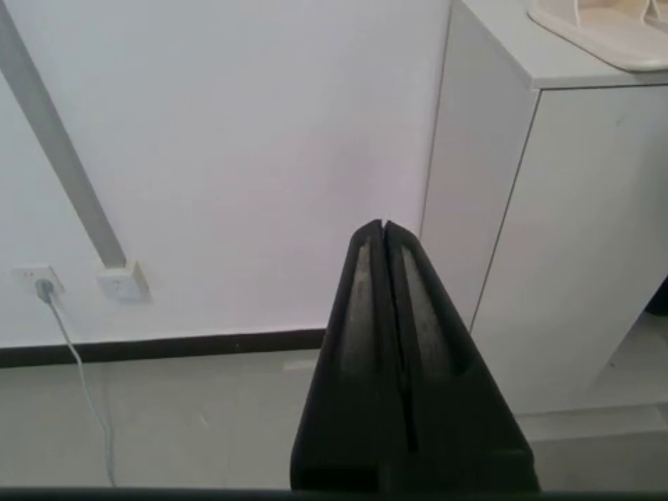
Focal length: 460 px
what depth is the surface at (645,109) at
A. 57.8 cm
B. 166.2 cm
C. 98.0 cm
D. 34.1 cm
D.
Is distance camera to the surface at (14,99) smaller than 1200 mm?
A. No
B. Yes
B.
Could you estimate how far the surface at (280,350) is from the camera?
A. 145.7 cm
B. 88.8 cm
B.
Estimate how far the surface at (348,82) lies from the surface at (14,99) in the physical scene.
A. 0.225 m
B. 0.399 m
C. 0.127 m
B.
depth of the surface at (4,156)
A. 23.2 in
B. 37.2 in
A.
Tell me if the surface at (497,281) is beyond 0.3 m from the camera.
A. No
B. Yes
B.
